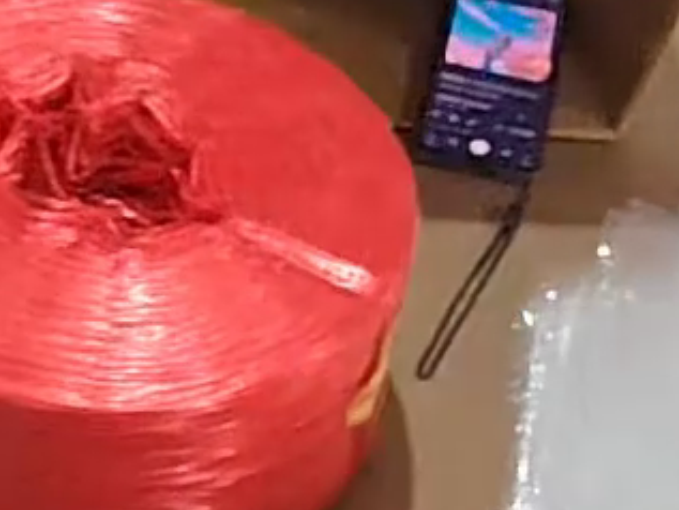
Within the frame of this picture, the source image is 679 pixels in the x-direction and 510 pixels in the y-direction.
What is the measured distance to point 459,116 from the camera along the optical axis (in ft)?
2.510

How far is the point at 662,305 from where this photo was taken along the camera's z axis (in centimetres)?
61.5

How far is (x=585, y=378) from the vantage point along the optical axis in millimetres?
582

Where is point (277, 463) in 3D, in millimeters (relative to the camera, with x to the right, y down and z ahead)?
(-26, 88, 508)

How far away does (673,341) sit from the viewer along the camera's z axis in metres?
0.604

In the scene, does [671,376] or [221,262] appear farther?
[671,376]

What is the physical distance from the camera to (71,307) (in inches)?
18.93

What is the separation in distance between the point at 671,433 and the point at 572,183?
0.867 feet

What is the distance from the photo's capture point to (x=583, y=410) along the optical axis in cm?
57.0

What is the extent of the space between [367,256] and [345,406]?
2.47 inches

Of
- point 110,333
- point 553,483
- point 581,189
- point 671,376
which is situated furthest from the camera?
point 581,189

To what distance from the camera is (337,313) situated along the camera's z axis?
0.498m

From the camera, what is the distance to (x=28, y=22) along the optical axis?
2.001ft

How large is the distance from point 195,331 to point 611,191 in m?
0.389

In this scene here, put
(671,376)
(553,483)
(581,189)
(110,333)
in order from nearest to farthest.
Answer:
(110,333) → (553,483) → (671,376) → (581,189)

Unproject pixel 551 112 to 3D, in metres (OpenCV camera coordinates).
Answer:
(0.128, -0.087, 0.765)

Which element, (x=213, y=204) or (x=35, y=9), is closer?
(x=213, y=204)

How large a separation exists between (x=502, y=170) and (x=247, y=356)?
0.295m

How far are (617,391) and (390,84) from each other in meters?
0.278

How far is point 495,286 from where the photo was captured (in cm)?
67.2

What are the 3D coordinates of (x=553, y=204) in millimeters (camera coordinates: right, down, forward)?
(135, -32, 799)

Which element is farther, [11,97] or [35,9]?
[35,9]

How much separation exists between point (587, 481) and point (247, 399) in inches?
6.22
